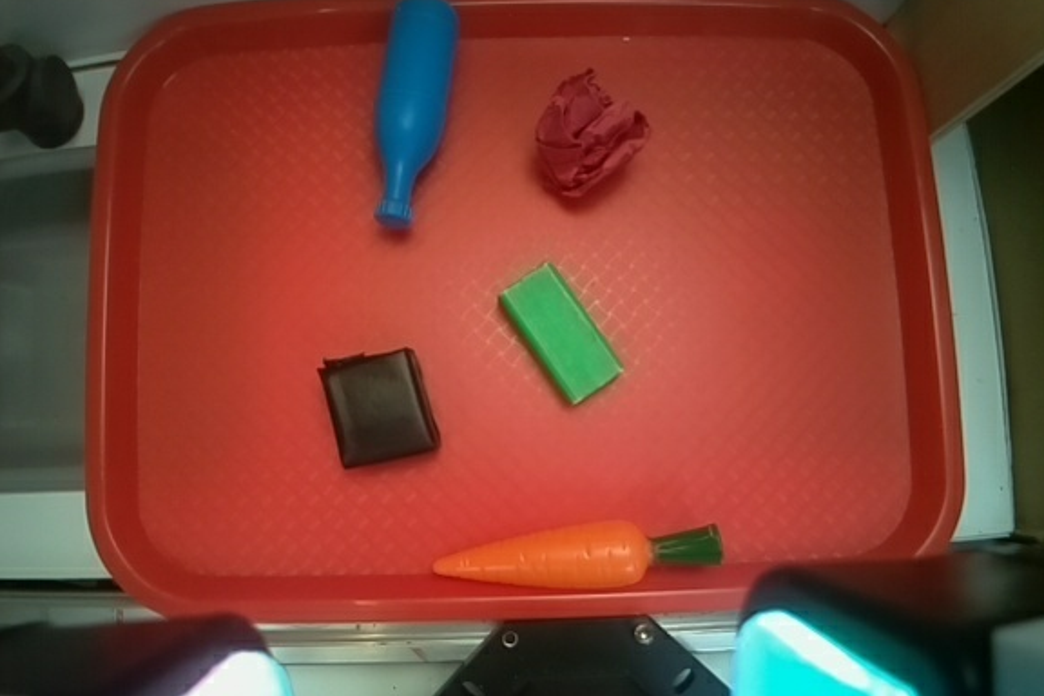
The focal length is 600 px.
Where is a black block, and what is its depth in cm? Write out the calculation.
Location: (381, 405)
Edges: (367, 355), (393, 459)
Span in pixels = sqrt((393 - 367)^2 + (459 - 355)^2) = 107 px
Real span ≈ 4.9 cm
Distance from the camera = focal length * real span / span in pixels = 600 * 4.9 / 107 = 27.5 cm
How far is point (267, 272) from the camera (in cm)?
29.2
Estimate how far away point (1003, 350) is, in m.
0.296
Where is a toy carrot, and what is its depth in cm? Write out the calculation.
Location: (575, 555)
Edges: (444, 556), (725, 556)
Span in pixels = 725 - 444 = 281 px
Real span ≈ 13.1 cm
Distance from the camera = focal length * real span / span in pixels = 600 * 13.1 / 281 = 28.0 cm
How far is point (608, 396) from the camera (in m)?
0.291
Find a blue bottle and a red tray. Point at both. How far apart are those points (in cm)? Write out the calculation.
Blue bottle: at (412, 104), depth ≈ 27.8 cm
Red tray: at (782, 338), depth ≈ 29.6 cm
Gap in the image plane ≈ 21.2 cm
Depth gap = 29.6 - 27.8 = 1.8 cm
Straight-line distance = sqrt(gap in the image plane^2 + depth gap^2) = sqrt(21.2^2 + 1.8^2) = 21.3 cm
